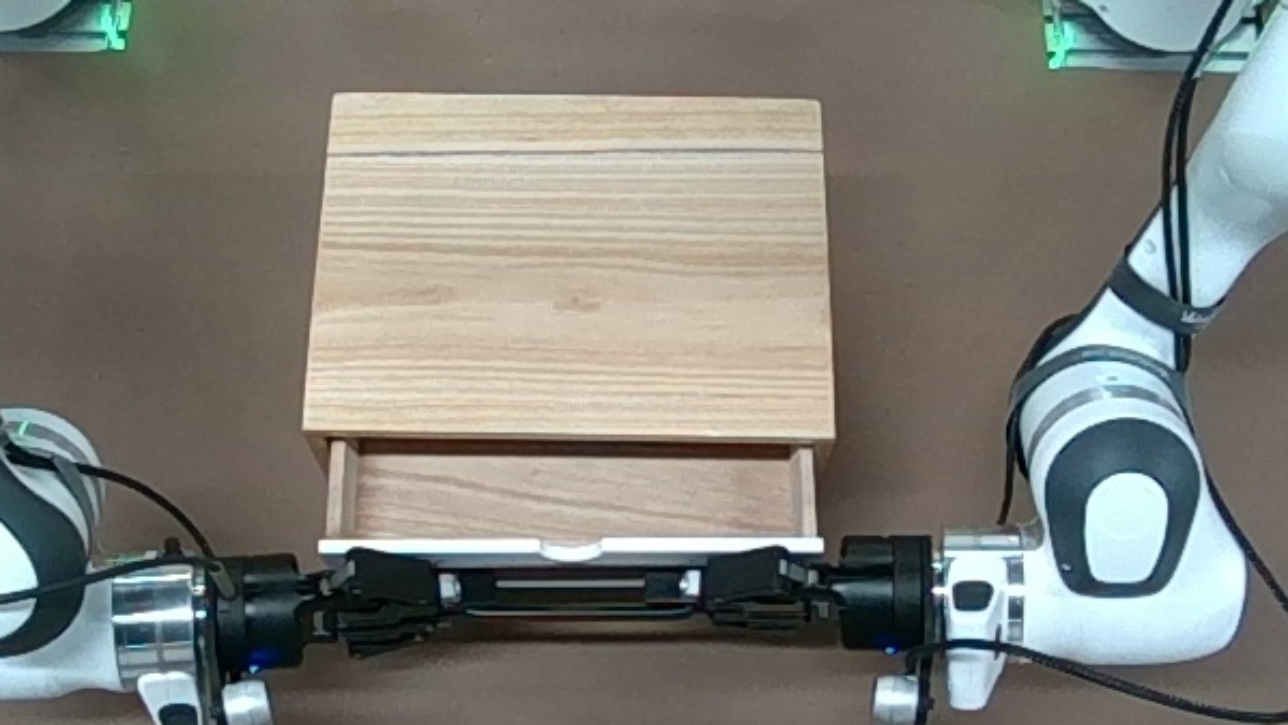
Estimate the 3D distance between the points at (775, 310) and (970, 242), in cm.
34.8
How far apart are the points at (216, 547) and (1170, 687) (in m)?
0.75
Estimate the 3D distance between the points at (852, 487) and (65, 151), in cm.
74.3
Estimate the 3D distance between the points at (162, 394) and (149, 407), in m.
0.01
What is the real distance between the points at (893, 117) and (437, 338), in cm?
53.8
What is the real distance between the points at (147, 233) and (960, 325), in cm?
69.5
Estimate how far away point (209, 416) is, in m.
1.15
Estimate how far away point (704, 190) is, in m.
0.97
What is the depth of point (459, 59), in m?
1.25
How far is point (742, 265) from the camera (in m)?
0.95
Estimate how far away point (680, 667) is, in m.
1.08
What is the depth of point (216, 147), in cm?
123.4
